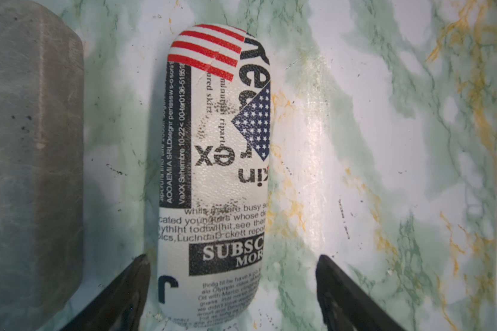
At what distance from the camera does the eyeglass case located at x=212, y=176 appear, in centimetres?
10.4cm.

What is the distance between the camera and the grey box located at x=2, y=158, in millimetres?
100mm.

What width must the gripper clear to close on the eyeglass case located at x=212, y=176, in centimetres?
5.8cm.

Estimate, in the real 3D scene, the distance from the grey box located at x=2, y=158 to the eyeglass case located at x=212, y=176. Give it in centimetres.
10.5cm.

